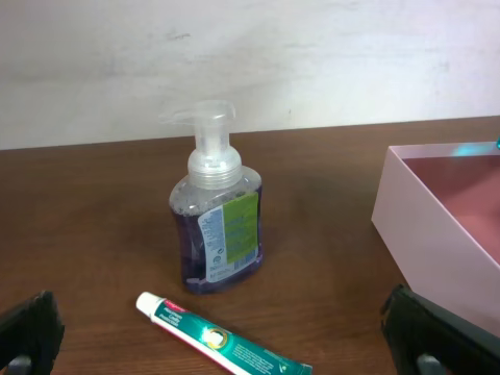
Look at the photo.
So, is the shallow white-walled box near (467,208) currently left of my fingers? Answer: no
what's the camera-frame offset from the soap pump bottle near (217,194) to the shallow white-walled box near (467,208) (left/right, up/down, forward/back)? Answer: 274mm right, then 18mm down, then 115mm forward
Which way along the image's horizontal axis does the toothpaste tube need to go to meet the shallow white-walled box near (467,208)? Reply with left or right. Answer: right
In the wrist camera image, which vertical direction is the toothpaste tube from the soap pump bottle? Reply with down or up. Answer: down
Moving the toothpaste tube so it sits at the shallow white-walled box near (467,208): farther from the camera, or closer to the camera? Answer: farther
